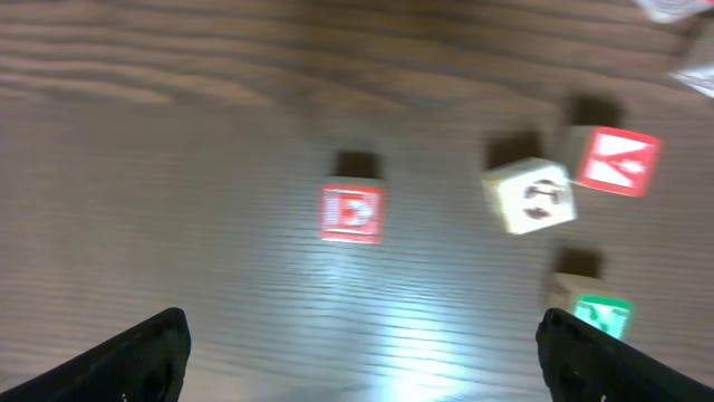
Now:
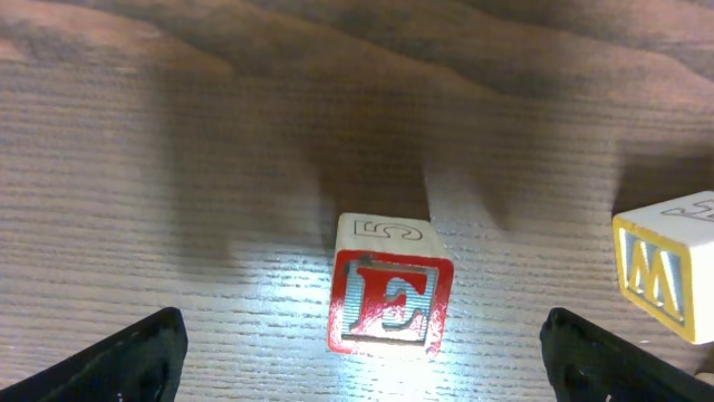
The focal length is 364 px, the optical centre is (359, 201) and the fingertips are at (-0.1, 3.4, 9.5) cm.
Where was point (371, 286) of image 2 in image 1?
[342, 205]
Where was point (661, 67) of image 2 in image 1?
[498, 91]
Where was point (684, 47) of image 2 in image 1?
[508, 80]
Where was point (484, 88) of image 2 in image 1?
[406, 106]
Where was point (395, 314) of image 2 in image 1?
[356, 219]
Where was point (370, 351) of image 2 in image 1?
[343, 237]
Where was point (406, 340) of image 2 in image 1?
[363, 233]
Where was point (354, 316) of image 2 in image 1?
[334, 220]
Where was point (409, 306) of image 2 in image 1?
[363, 215]
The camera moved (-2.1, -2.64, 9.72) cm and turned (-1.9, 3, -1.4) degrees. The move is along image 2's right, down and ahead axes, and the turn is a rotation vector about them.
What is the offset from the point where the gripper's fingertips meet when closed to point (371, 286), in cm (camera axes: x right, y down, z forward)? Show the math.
In image 1: (342, 205)
Lens distortion: small
With the camera's turn undone = (342, 205) rotated by (1.9, -3, 1.4) degrees = (323, 192)
Disparity in y = 192 - 286 = -94 px
Pixels from centre = 192 - 201 = -9 px
Depth = (focal length * move down - pixels from centre * move ahead) / disparity = (364 * (-2.64) - (-9) * 9.72) / (-94) = (-960.96 - (-87.48)) / (-94) = -873.48 / (-94) = 9.3 cm
Right of the camera = (x - centre x) * depth / focal length = (371 - 359) * 9.3 / 364 = 0.3 cm
Down from the camera = (y - centre y) * depth / focal length = (286 - 201) * 9.3 / 364 = 2.2 cm
Offset = (right, down, depth) - fingertips = (0.3, 2.2, 9.3) - (-0.1, 3.4, 9.5) = (0.4, -1.2, -0.2) cm
Between the fingers? maybe
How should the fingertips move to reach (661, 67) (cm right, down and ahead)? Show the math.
In image 1: (498, 91)
Lens distortion: small
With the camera's turn undone = (498, 91) rotated by (1.9, -3, 1.4) degrees = (481, 83)
Disparity in x = 481 - 661 = -180 px
Pixels from centre = 481 - 359 = 122 px
Depth = (focal length * move right - pixels from centre * move ahead) / disparity = (364 * (-2.1) - 122 * 9.72) / (-180) = (-764.4 - 1185.84) / (-180) = -1950.24 / (-180) = 10.8 cm
Right of the camera = (x - centre x) * depth / focal length = (661 - 359) * 10.8 / 364 = 9.0 cm
Down from the camera = (y - centre y) * depth / focal length = (67 - 201) * 10.8 / 364 = -4.0 cm
Offset = (right, down, depth) - fingertips = (9.0, -4.0, 10.8) - (-0.1, 3.4, 9.5) = (9.1, -7.4, 1.3) cm
Between the fingers? no
